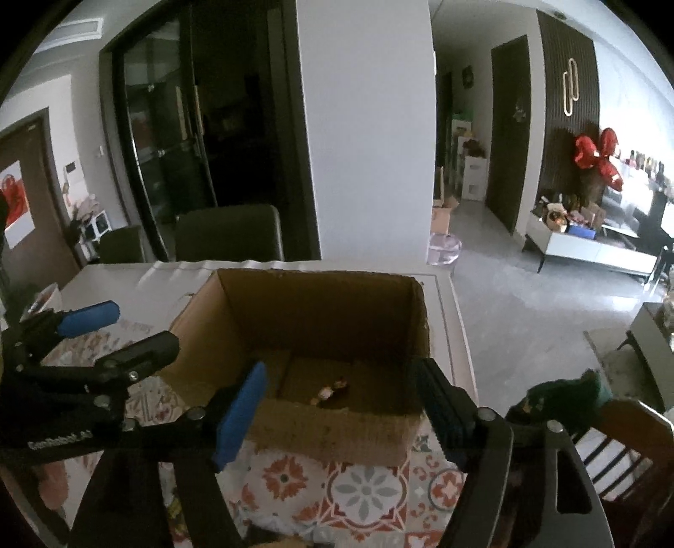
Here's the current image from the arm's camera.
Looking from the camera, how much further away is pixel (297, 236) than pixel (363, 105)?
(A) 0.60 m
(B) 1.01 m
A

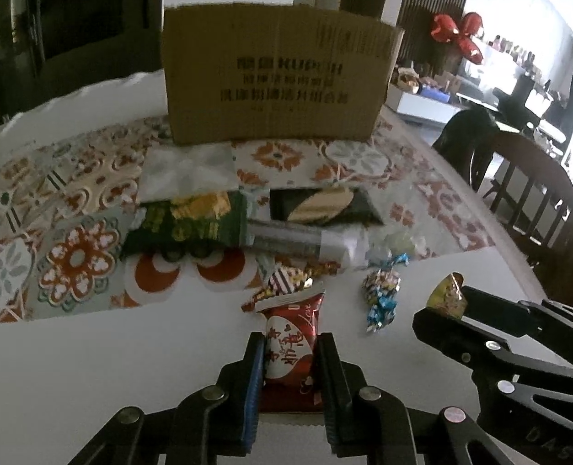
Looking from the camera, how much further away is pixel (497, 184) than pixel (138, 196)?
(A) 0.62 m
(B) 1.31 m
B

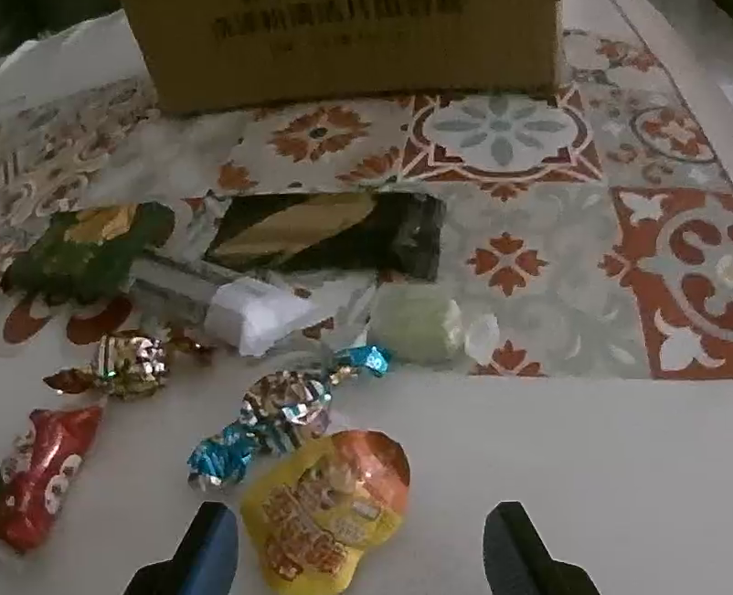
Looking from the camera, how much further away is pixel (115, 178) than pixel (37, 250)?
(A) 0.10 m
(B) 0.06 m
(C) 0.18 m
(D) 0.04 m
B

